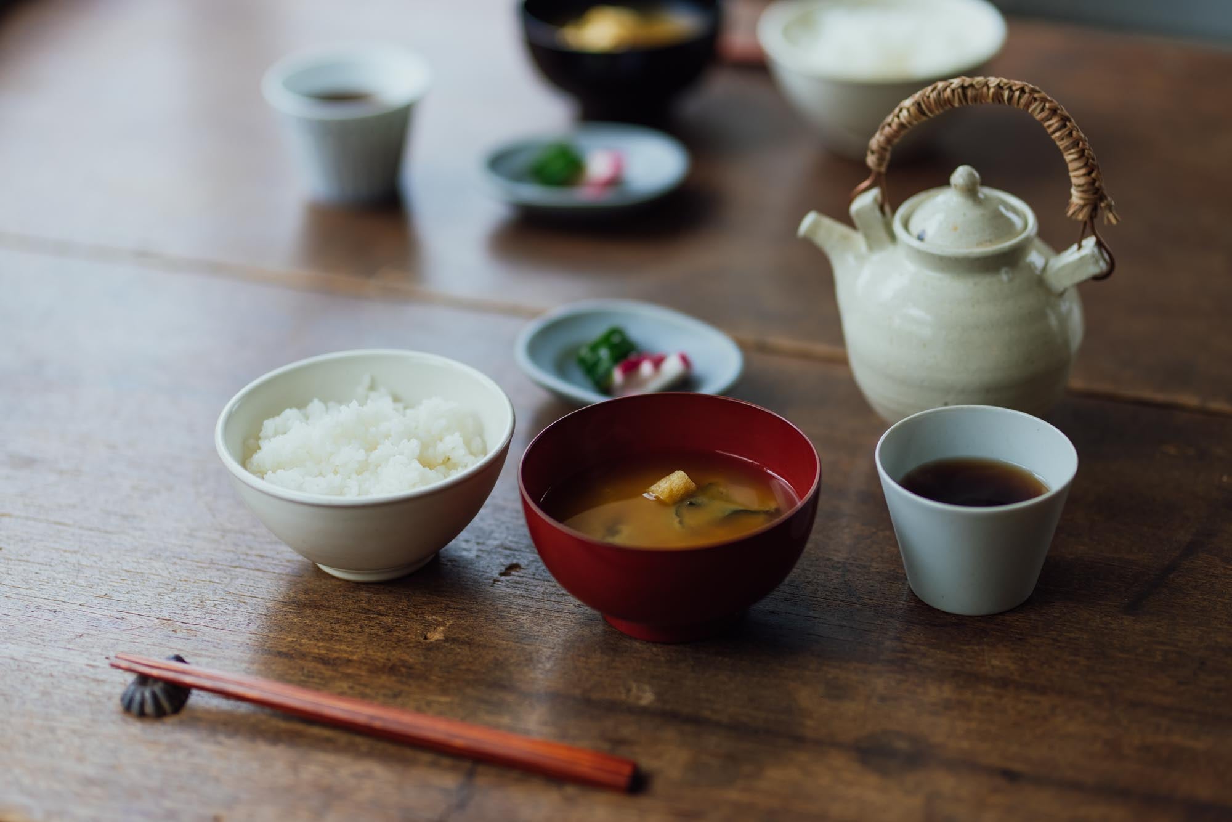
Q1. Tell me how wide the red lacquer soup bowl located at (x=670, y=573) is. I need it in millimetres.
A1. About 115 millimetres.

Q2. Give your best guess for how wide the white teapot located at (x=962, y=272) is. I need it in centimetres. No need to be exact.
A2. It measures about 15 centimetres.

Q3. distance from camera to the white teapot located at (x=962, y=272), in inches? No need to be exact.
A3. 31 inches, roughly.

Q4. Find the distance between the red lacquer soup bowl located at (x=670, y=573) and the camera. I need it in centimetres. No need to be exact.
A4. Estimated at 68 centimetres.

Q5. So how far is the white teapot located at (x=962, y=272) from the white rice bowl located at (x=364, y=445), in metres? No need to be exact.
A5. The distance is about 0.27 metres.

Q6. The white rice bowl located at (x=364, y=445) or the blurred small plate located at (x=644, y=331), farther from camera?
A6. The more distant is the blurred small plate.

